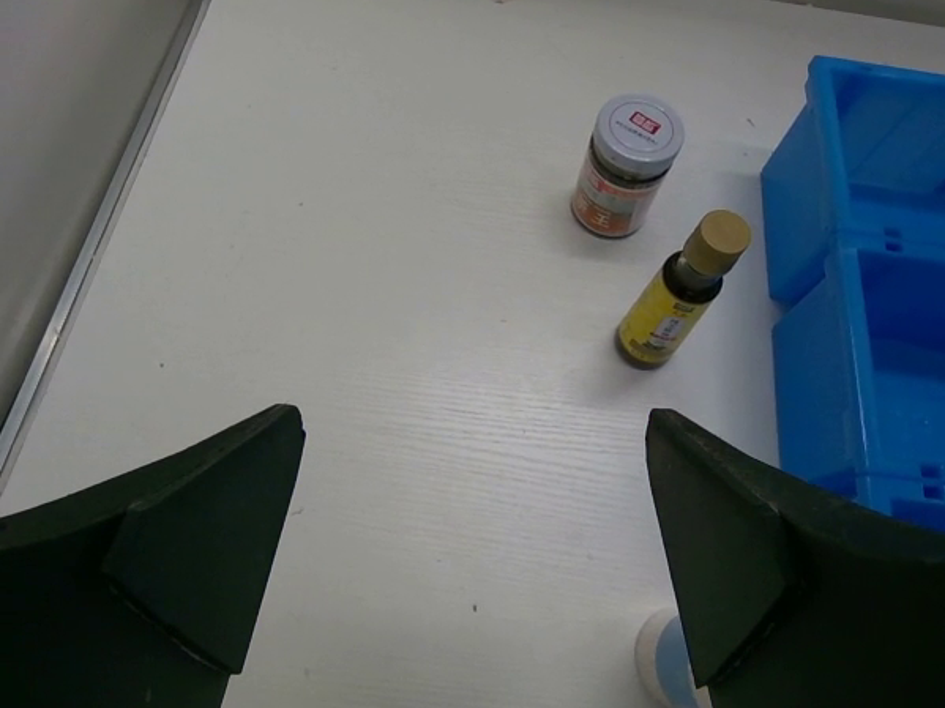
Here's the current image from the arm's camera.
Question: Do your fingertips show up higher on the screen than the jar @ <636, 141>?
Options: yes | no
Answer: no

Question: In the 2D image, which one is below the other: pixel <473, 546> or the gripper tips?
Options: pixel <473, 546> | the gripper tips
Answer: pixel <473, 546>

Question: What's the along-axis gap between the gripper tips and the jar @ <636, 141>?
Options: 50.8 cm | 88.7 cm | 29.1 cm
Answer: 29.1 cm

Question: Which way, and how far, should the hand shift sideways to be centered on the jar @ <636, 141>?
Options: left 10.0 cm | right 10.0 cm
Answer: right 10.0 cm

